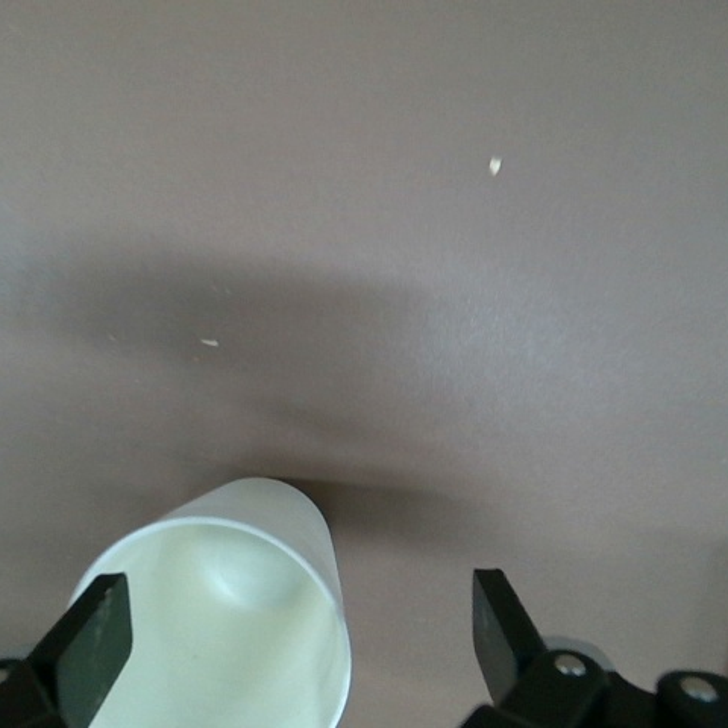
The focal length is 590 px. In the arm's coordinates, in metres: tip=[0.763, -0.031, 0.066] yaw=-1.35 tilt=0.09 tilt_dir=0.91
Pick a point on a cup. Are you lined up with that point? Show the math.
Cup: at (237, 605)
Spot straight below the gripper: (314, 534)
Error right in the picture ≈ -0.034 m
Error up in the picture ≈ -0.037 m
Picture right, in the arm's axes = (cos(yaw), sin(yaw)) = (cos(-1.35), sin(-1.35)) = (0.219, -0.976)
Picture up, in the arm's axes = (-sin(yaw), cos(yaw)) = (0.976, 0.219)
Move = error right × picture right + error up × picture up = -0.034 × (0.219, -0.976) + (-0.037) × (0.976, 0.219) = (-0.044, 0.025) m
Goal = tip + move = (0.763, -0.031) + (-0.044, 0.025) = (0.719, -0.006) m
Distance to move = √((-0.044)² + 0.025²) = 0.051 m
Lined up (within 0.02 m)? 0.051 ≥ 0.02, so no
